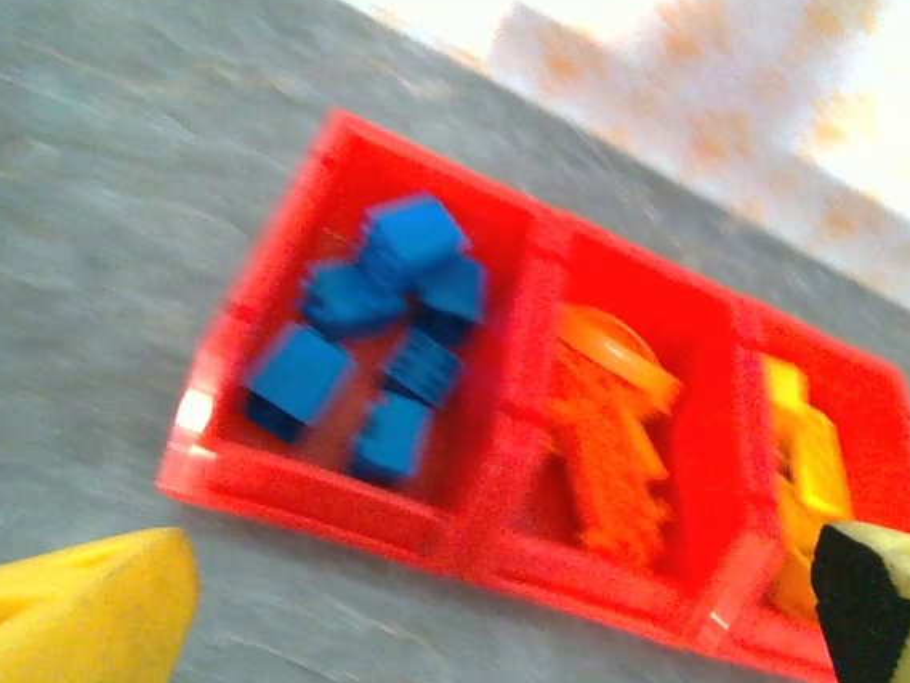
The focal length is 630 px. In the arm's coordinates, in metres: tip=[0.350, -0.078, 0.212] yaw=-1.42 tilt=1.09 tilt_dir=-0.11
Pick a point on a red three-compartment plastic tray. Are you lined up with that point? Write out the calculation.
Red three-compartment plastic tray: at (484, 517)
Going straight down, the gripper lands at: (281, 669)
Error right in the image ≈ 0.062 m
Error up in the image ≈ 0.053 m
Image right, in the arm's axes = (cos(yaw), sin(yaw)) = (cos(-1.42), sin(-1.42)) = (0.150, -0.989)
Image up, in the arm's axes = (-sin(yaw), cos(yaw)) = (0.989, 0.150)
Move = error right × image right + error up × image up = 0.062 × (0.150, -0.989) + 0.053 × (0.989, 0.150) = (0.062, -0.053) m
New position = tip + move = (0.350, -0.078) + (0.062, -0.053) = (0.412, -0.131) m
Length of the move = √(0.062² + (-0.053)²) = 0.082 m
Lined up (within 0.02 m)? 0.082 ≥ 0.02, so no
